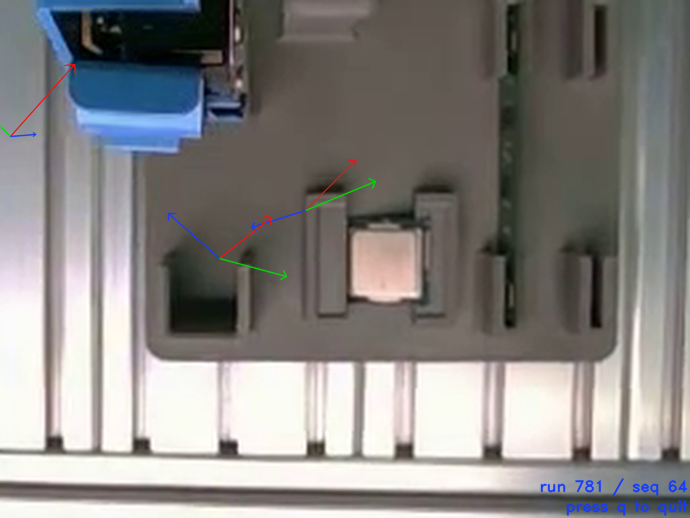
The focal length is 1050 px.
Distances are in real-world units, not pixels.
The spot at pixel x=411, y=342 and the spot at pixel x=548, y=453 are 0.081 m apart.
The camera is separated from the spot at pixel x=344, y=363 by 0.469 m.
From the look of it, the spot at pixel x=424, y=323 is 0.456 m from the camera.
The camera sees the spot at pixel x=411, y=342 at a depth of 0.466 m.
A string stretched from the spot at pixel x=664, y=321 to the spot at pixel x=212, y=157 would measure 0.212 m.
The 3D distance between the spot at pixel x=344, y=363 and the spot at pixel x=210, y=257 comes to 0.076 m.
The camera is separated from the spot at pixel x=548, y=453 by 0.483 m.
